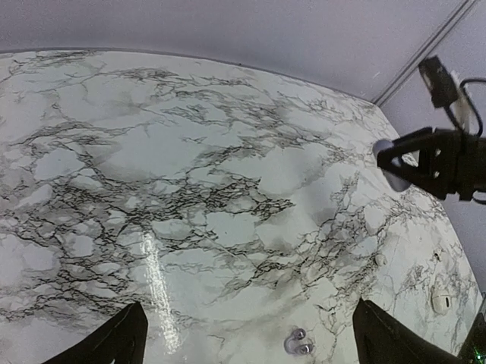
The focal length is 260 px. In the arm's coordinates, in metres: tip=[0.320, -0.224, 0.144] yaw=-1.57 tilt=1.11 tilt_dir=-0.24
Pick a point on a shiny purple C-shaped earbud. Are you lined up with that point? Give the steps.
Shiny purple C-shaped earbud: at (291, 344)
Where the gripper would land if lowered vertically: (182, 332)
Offset right in the picture ≈ 0.111 m
Offset up in the picture ≈ -0.010 m
Picture right, in the arm's axes = (cos(yaw), sin(yaw)) = (cos(-1.57), sin(-1.57)) = (0.001, -1.000)
Picture up, in the arm's axes = (-sin(yaw), cos(yaw)) = (1.000, 0.001)
Move = offset right · picture right + offset up · picture up = 0.111 · (0.001, -1.000) + (-0.010) · (1.000, 0.001) = (-0.010, -0.111) m
Target = tip + move = (0.320, -0.224) + (-0.010, -0.111) = (0.310, -0.335) m
Length of the move = √((-0.010)² + (-0.111)²) = 0.111 m
Lined up (within 0.02 m)? 0.111 ≥ 0.02, so no
